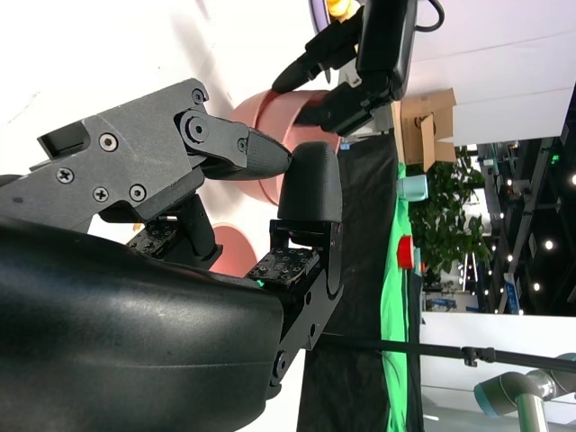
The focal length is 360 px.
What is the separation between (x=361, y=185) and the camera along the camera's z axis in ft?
3.536

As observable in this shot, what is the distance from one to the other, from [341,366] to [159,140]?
802mm

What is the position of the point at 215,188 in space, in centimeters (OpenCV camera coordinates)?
(-7.3, -2.9, 34.6)

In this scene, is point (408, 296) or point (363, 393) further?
point (408, 296)

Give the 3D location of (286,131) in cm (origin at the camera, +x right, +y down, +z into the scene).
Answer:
(-0.3, -7.5, 30.8)

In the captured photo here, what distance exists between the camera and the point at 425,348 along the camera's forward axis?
740 millimetres

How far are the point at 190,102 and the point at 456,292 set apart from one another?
493.7 centimetres

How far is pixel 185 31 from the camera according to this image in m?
0.316

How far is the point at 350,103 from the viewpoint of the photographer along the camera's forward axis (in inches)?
11.94

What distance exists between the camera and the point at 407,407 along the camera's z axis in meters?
0.905

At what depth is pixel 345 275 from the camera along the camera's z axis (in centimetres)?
92.9

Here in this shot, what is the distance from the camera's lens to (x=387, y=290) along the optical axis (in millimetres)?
866

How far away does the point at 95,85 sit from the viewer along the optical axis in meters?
0.221

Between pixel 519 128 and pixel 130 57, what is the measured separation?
99.93 inches

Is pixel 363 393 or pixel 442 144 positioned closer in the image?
pixel 363 393

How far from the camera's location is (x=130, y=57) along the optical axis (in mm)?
251

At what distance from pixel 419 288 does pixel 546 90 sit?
1.528 metres

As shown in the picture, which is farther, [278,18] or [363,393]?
[363,393]

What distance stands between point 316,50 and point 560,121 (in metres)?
2.471

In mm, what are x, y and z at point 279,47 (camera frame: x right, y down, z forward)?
(-16, -256, 529)

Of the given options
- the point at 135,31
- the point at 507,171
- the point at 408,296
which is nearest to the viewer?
the point at 135,31

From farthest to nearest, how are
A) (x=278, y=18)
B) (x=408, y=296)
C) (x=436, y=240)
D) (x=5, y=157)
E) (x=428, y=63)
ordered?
(x=436, y=240)
(x=428, y=63)
(x=408, y=296)
(x=278, y=18)
(x=5, y=157)

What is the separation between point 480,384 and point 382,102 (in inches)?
46.53
